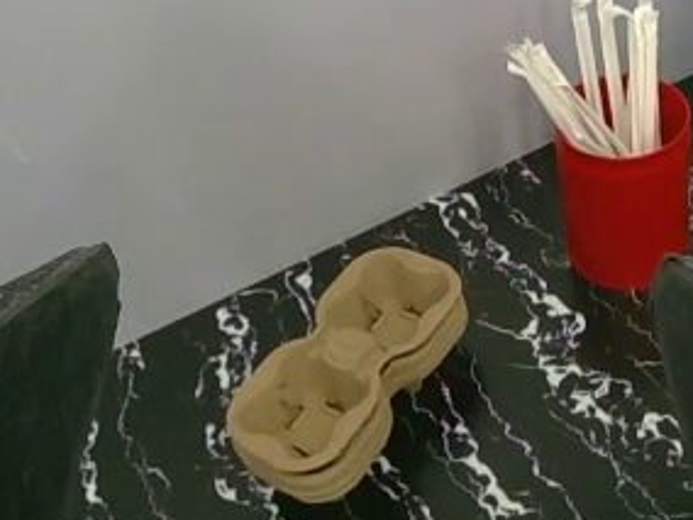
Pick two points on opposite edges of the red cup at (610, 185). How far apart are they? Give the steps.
Actual size ≈ 10.0 cm
Edges: (562, 185), (689, 185)
Apparent size = 689 − 562 = 127 px
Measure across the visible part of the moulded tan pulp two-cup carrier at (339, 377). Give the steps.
Actual size ≈ 22.1 cm
Edges: (267, 483), (422, 255)
Apparent size = √((422 − 267)² + (483 − 255)²) = 276 px
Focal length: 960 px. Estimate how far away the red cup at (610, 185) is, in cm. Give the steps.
Distance from the camera = focal length × actual size / apparent size = 960 × 10.0 / 127 = 75.6 cm
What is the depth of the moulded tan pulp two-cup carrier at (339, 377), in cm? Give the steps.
Distance from the camera = focal length × actual size / apparent size = 960 × 22.1 / 276 = 76.9 cm
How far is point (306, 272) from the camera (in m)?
0.90
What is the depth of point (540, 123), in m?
0.95
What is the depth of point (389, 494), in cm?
71.8
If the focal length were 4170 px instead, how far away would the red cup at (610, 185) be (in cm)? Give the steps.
Distance from the camera = focal length × actual size / apparent size = 4170 × 10.0 / 127 = 328.3 cm
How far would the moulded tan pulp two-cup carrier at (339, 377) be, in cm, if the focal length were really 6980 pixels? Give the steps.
Distance from the camera = focal length × actual size / apparent size = 6980 × 22.1 / 276 = 558.9 cm
